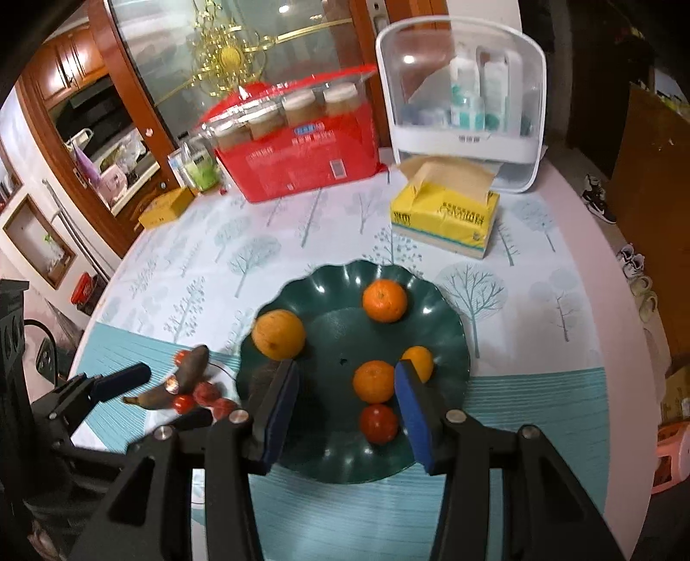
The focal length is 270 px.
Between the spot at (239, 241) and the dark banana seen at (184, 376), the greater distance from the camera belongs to the spot at (239, 241).
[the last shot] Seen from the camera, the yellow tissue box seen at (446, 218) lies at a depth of 29.0 centimetres.
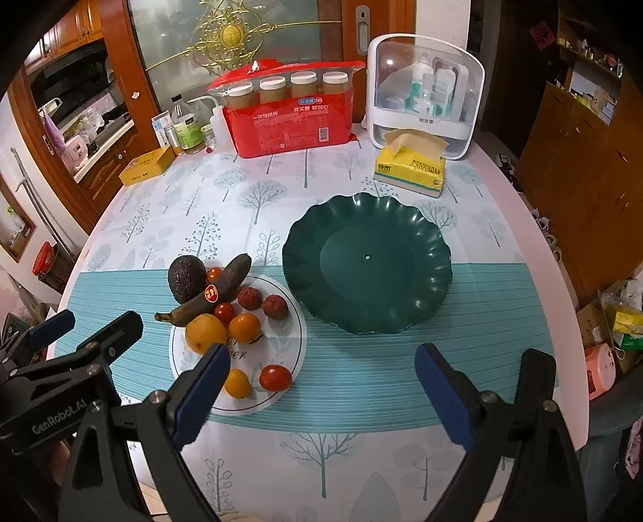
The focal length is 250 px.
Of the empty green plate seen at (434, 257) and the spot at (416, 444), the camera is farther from the empty green plate seen at (434, 257).
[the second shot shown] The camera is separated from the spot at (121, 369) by 27.2 centimetres.
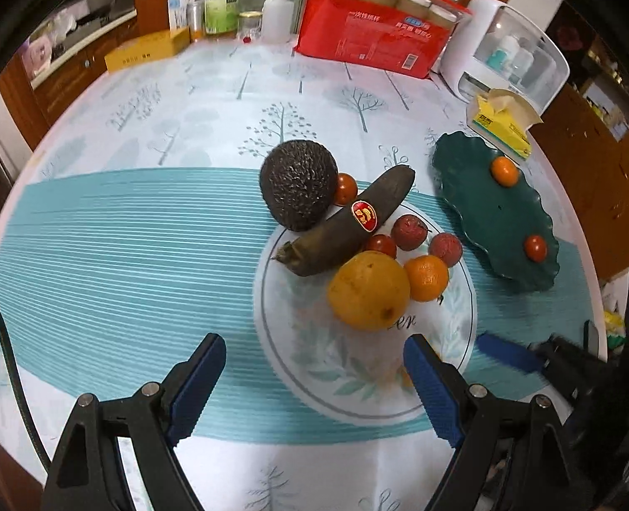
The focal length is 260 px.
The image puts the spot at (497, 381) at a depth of 17.9 centimetres.
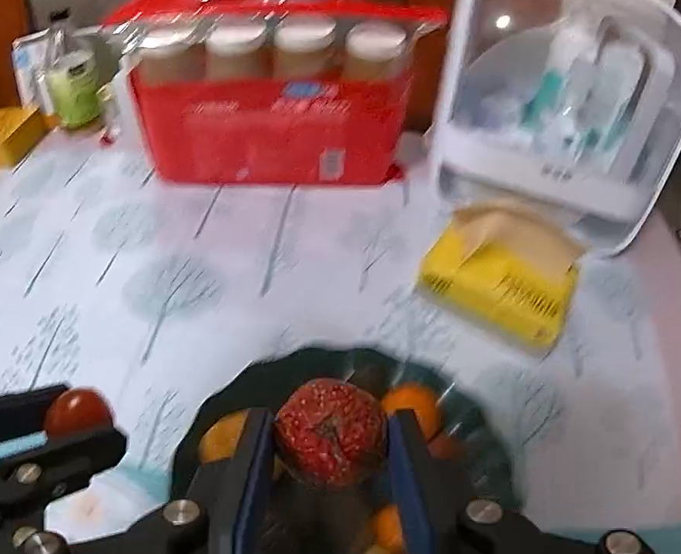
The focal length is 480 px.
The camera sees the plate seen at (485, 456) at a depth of 30.9 centimetres.
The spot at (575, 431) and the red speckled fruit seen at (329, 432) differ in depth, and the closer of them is the red speckled fruit seen at (329, 432).
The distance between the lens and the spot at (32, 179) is 53.0 centimetres.
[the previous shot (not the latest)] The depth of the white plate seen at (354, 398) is 15.9 centimetres.
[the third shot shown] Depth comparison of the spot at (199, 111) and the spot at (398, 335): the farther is the spot at (199, 111).
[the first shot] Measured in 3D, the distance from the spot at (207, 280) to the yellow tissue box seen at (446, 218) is 37.8 centimetres.
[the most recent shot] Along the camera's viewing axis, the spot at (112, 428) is 14.2 centimetres out.
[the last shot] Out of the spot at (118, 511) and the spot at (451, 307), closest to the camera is the spot at (118, 511).
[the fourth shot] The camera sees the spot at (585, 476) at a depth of 31.8 centimetres.
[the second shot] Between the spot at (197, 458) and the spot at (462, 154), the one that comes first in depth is the spot at (197, 458).
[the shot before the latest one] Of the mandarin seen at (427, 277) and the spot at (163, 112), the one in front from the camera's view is the mandarin seen at (427, 277).
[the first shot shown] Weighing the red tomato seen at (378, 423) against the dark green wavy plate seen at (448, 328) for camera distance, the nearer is the red tomato.
